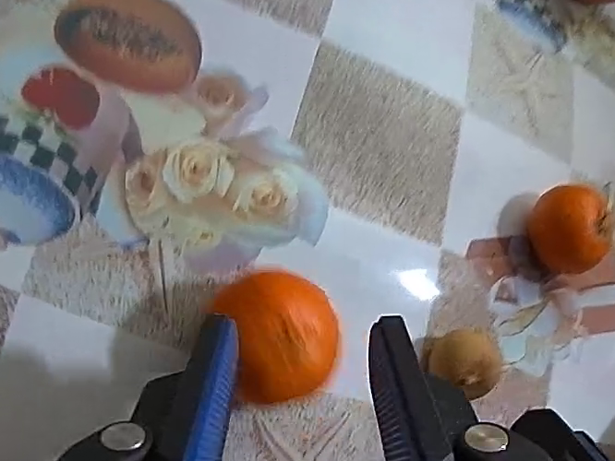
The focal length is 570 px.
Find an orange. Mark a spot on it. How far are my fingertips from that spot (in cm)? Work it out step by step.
Where the fingertips would meet: pixel (296, 328), depth ~ 13.1 cm
Orange: pixel (283, 336), depth ~ 14.0 cm
Ahead = object depth - fingertip depth = 14.0 - 13.1 = 0.9 cm
Right of the fingertips ~ -0.3 cm
Down from the fingertips ~ 0.5 cm
Distance = sqrt(ahead**2 + right**2 + down**2) = sqrt(0.9**2 + (-0.3)**2 + 0.5**2) = 1.1 cm
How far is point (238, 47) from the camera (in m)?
0.197
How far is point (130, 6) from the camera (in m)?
0.186
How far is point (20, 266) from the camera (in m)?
0.150
